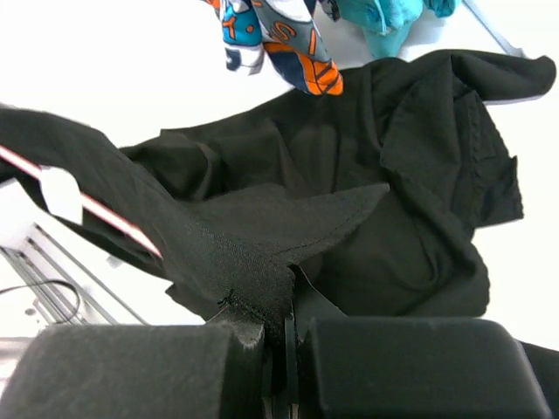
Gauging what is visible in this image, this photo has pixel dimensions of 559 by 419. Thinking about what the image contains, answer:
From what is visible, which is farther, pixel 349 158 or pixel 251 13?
pixel 349 158

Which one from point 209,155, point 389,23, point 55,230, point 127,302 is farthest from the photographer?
point 55,230

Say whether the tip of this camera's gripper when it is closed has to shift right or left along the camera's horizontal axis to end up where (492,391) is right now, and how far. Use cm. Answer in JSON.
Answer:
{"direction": "right", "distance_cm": 2.0}

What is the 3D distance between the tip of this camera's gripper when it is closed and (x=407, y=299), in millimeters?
161

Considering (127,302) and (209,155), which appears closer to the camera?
(209,155)

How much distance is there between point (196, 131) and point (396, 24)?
240 millimetres

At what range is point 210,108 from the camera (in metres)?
0.491

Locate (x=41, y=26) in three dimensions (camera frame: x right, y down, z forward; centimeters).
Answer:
(-44.9, -34.3, 63.0)

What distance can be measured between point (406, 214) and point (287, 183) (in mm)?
114

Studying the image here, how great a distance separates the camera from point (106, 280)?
18.71 inches

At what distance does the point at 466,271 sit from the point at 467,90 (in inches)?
6.11

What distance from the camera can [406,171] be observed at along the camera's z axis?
0.295m

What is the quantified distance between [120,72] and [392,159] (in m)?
0.585

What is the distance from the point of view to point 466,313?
247mm

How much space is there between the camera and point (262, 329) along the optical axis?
74mm

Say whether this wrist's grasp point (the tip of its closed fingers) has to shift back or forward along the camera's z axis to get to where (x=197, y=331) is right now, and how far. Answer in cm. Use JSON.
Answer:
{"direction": "back", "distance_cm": 11.5}

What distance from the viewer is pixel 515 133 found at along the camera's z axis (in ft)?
0.924

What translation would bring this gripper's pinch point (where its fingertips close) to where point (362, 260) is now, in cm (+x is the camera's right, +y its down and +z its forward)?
(6.8, 1.7, 13.6)

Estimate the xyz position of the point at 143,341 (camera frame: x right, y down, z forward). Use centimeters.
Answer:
(-1.4, 1.3, 3.3)

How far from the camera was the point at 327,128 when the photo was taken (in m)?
0.334

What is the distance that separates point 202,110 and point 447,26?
0.326 metres

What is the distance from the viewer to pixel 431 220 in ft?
0.896

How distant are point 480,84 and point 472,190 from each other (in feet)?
0.311

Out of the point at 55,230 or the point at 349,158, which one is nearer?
the point at 349,158

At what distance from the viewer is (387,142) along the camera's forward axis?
305mm

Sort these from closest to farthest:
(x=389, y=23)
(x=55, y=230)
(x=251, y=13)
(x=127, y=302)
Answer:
(x=251, y=13)
(x=389, y=23)
(x=127, y=302)
(x=55, y=230)

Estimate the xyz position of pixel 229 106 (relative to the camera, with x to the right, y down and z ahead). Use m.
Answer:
(-0.075, -0.146, 0.473)
